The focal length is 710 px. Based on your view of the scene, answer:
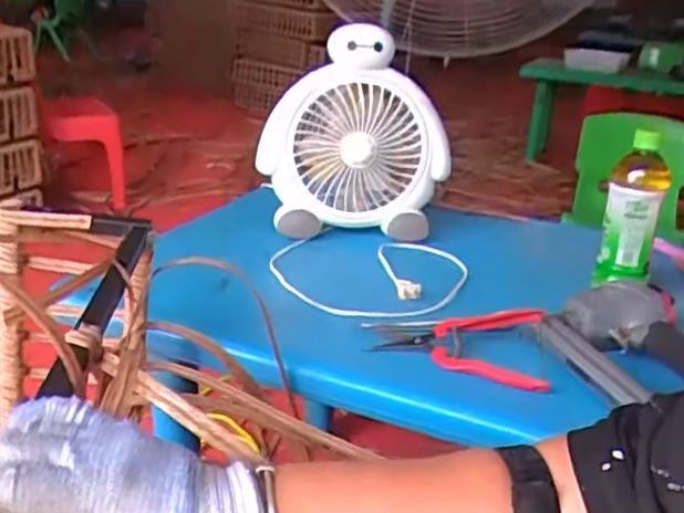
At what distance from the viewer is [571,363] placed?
684 millimetres

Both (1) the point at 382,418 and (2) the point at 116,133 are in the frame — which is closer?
(1) the point at 382,418

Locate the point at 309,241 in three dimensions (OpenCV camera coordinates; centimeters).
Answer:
(-4.4, -2.0, 96.0)

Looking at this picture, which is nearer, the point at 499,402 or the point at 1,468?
the point at 1,468

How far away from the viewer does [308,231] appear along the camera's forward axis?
3.319ft

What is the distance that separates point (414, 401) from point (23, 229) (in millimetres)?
381

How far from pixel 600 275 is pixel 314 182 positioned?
0.403 meters

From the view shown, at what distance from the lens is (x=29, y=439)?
0.317 metres

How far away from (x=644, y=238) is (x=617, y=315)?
14.5cm

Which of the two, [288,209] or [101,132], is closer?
[288,209]

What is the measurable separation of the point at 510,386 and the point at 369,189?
1.464 ft

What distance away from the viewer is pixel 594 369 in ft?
2.167

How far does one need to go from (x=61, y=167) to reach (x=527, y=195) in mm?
1783

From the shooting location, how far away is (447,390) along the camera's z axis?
653 mm

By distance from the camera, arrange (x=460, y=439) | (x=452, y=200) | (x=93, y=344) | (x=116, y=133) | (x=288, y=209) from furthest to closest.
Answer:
(x=452, y=200) > (x=116, y=133) > (x=288, y=209) > (x=460, y=439) > (x=93, y=344)

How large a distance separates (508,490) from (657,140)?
573 mm

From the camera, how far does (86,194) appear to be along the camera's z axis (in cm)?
251.3

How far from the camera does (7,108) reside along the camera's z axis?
193.6 cm

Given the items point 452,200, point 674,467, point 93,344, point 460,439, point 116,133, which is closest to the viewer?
point 674,467

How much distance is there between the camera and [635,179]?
0.830 m

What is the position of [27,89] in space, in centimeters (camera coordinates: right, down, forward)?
(-86.4, -46.0, 193.8)

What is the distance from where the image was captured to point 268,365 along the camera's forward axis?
27.67 inches

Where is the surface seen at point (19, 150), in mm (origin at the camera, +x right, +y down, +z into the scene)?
(-905, -297, 1981)
